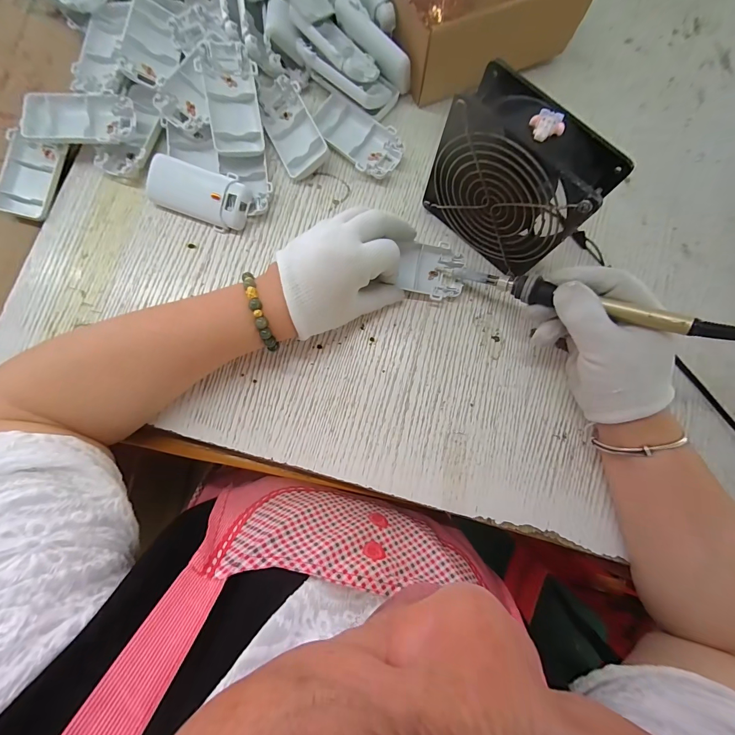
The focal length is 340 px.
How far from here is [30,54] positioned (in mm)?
355

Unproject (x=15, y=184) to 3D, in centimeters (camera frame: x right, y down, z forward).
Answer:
(-33.5, -17.5, 32.5)

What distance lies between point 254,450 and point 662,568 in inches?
13.20

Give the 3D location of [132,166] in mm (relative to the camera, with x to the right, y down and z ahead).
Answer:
(-221, -189, 322)

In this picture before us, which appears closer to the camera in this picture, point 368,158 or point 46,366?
point 46,366

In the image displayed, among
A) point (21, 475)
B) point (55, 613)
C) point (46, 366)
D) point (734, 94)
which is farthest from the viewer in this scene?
point (734, 94)

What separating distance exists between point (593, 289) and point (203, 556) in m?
0.32

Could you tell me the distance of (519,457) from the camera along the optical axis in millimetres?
305

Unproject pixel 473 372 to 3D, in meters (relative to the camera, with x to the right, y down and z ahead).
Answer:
(0.097, 0.004, 0.315)

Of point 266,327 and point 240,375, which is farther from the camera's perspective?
point 240,375

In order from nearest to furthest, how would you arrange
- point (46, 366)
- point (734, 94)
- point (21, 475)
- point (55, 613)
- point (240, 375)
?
point (55, 613) → point (21, 475) → point (46, 366) → point (240, 375) → point (734, 94)

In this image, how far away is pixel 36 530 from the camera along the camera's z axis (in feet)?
0.60

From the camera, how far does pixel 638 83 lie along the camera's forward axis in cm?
35.3

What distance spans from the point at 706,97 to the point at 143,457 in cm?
83.7

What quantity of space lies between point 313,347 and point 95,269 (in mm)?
219

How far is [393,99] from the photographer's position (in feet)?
1.12

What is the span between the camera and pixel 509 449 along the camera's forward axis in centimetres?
30.6

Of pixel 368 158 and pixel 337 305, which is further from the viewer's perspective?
pixel 368 158

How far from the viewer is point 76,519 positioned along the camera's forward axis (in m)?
0.20

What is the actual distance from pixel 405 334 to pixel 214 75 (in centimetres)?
29.3

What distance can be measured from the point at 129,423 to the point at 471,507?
0.29 m

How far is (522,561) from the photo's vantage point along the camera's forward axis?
2.877ft

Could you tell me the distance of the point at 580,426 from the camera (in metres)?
0.31
